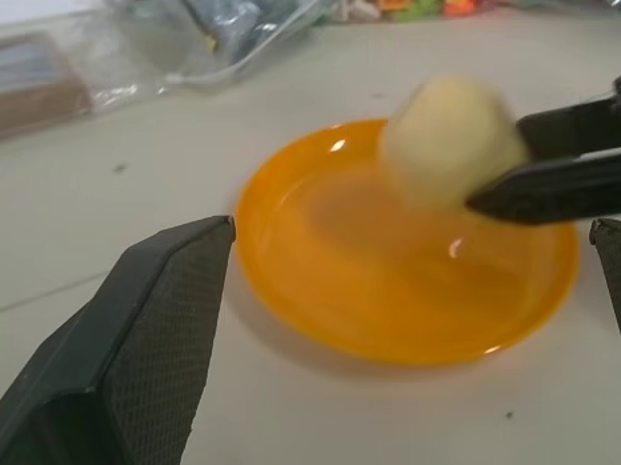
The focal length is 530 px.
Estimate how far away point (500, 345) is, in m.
0.246
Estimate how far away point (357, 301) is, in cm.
27.0
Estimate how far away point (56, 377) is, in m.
0.058
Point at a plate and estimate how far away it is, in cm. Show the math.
Location: (289, 277)
Edge pixels: (251, 175), (531, 332)
Size in pixels = sqrt((531 - 251)**2 + (332 - 175)**2) = 321 px
Real size ~ 18.3 cm
Depth = focal length * real size / size in pixels = 530 * 18.3 / 321 = 30.2 cm
